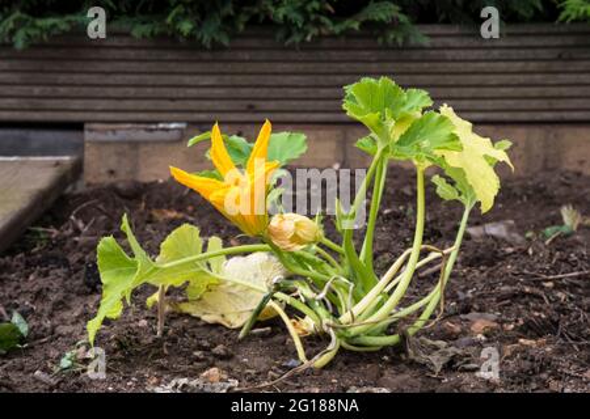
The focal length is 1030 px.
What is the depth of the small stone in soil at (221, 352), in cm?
221.1
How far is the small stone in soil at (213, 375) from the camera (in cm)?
208.6
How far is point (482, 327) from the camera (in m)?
2.429
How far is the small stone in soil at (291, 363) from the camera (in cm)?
214.9
